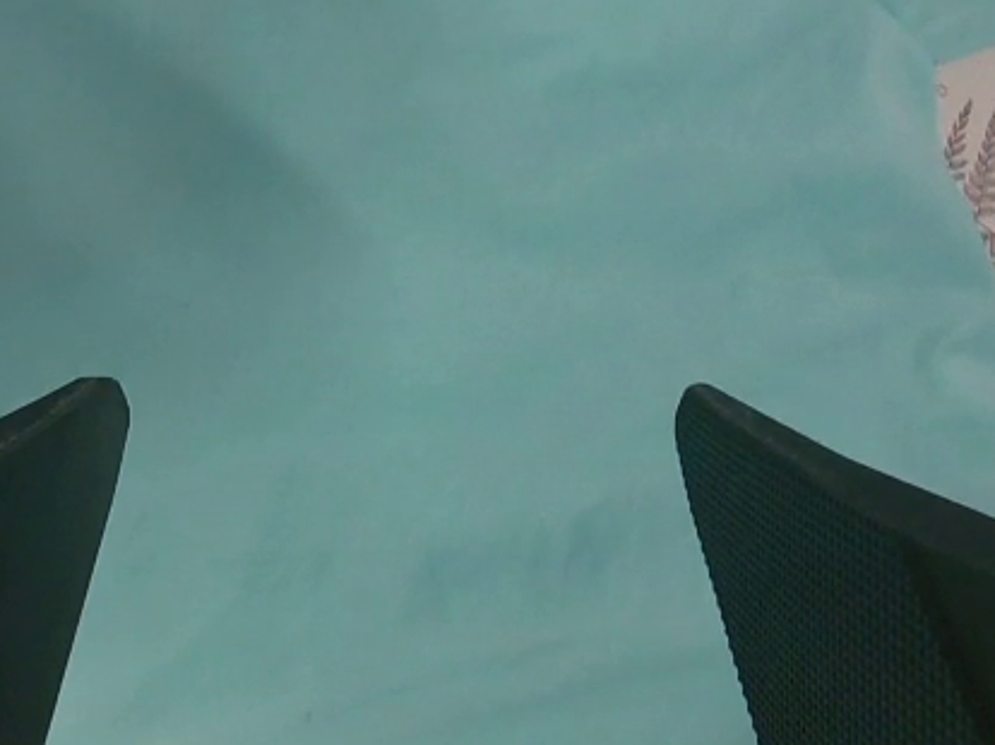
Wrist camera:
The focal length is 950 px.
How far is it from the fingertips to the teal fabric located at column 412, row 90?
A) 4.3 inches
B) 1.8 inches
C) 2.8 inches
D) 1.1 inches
A)
